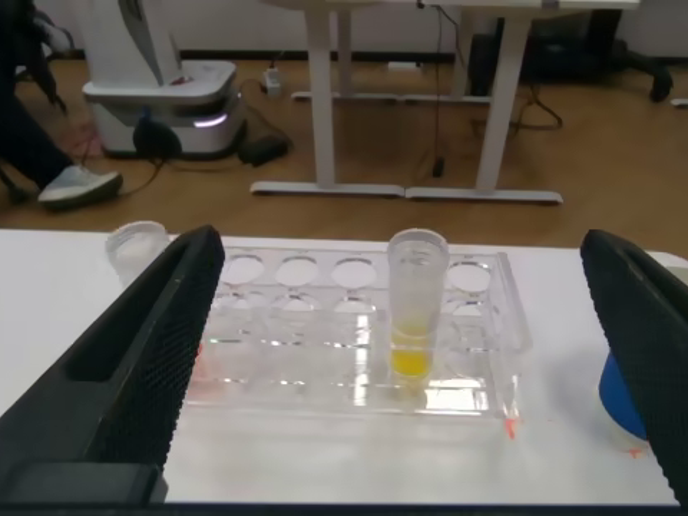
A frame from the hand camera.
Pixel (96, 182) is at a depth of 68 in.
The estimated distance from pixel (409, 290) to the yellow tube near (399, 245) is 1 in.
Looking through the camera, the yellow tube near (399, 245) is about 9 in away.
Looking through the camera, pixel (551, 99) is about 97 in away.
A string stretched from pixel (139, 36) to pixel (273, 261) would measure 73 in.
Looking at pixel (273, 261) and pixel (439, 261), the camera sits closer to pixel (439, 261).
